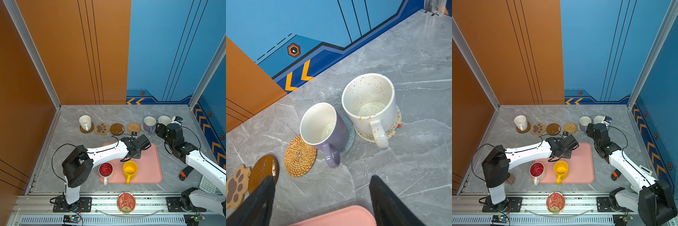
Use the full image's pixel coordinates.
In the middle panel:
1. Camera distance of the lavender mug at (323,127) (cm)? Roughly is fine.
33 cm
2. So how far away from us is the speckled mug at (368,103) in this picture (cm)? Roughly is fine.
32 cm
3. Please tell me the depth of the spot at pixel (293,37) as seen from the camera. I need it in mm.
390 mm
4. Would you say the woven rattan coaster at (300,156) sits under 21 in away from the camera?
Yes
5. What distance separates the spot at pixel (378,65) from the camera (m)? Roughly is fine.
0.39 m
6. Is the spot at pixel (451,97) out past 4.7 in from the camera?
Yes
